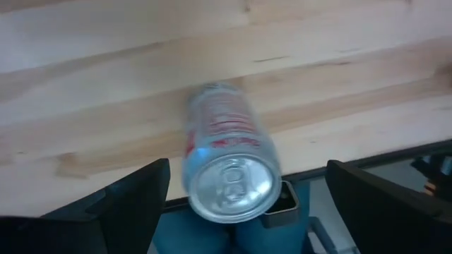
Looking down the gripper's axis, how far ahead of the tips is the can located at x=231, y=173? Approx. 2.6 centimeters.
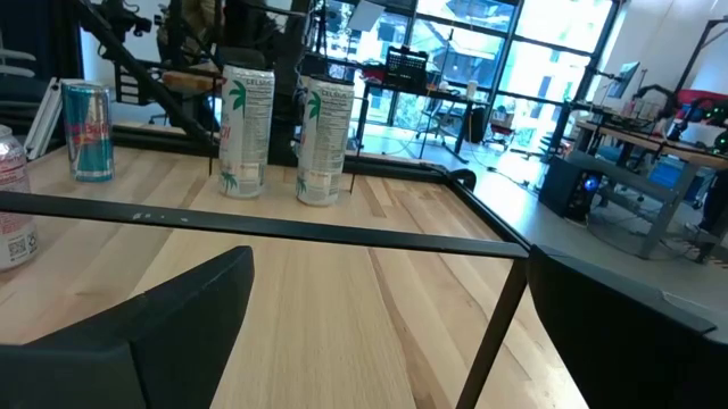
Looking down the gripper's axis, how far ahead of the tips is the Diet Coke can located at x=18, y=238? Approx. 20.6 centimeters.
